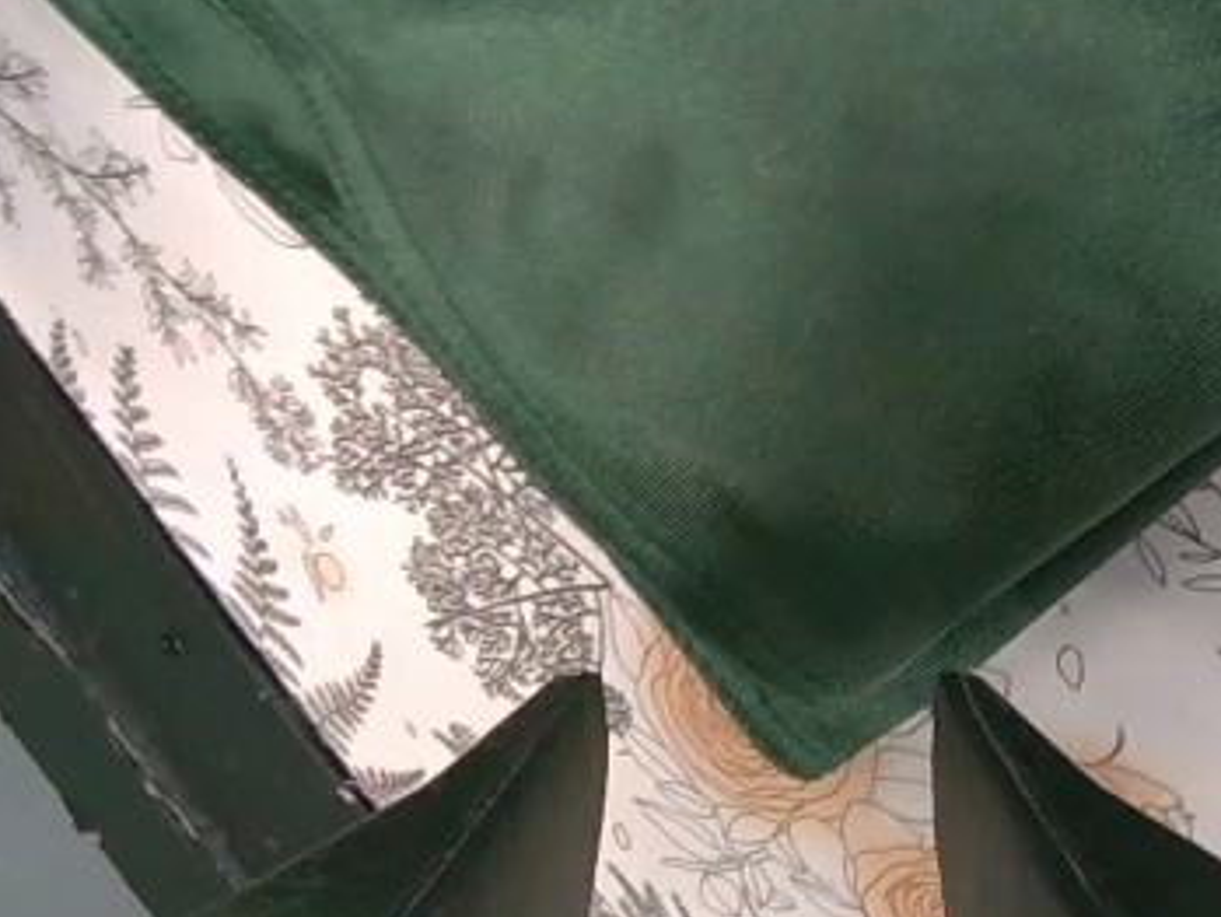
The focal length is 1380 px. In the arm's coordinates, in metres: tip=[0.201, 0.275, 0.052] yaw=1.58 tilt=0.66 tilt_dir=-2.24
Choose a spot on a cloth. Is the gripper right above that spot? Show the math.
Cloth: at (883, 110)
Spot straight below the gripper: (873, 605)
Gap right in the picture: about -0.004 m
Gap up in the picture: about 0.058 m
Picture right, in the arm's axes = (cos(yaw), sin(yaw)) = (cos(1.58), sin(1.58)) = (-0.009, 1.000)
Picture up, in the arm's axes = (-sin(yaw), cos(yaw)) = (-1.000, -0.009)
Move = gap right * picture right + gap up * picture up = -0.004 * (-0.009, 1.000) + 0.058 * (-1.000, -0.009) = (-0.058, -0.005) m
Target = tip + move = (0.201, 0.275) + (-0.058, -0.005) = (0.143, 0.270) m
Length of the move = sqrt((-0.058)^2 + (-0.005)^2) = 0.058 m
Lined up (within 0.02 m)? 0.058 >= 0.02, so no
